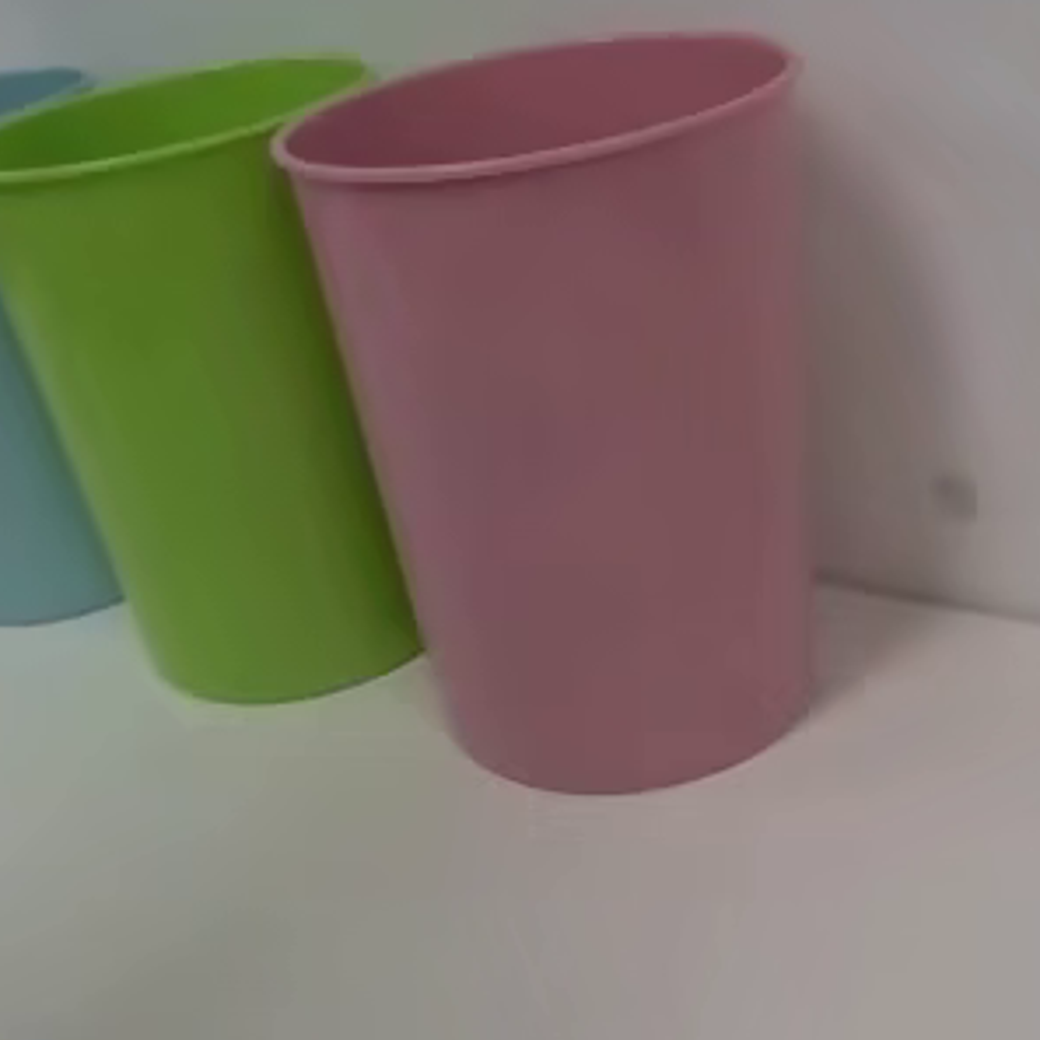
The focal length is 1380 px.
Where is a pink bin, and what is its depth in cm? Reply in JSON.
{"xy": [569, 411], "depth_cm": 40.5}
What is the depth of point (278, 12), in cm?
57.5
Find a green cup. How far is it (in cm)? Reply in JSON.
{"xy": [183, 379], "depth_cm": 48.9}
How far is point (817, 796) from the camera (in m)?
0.473
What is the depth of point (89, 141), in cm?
56.7
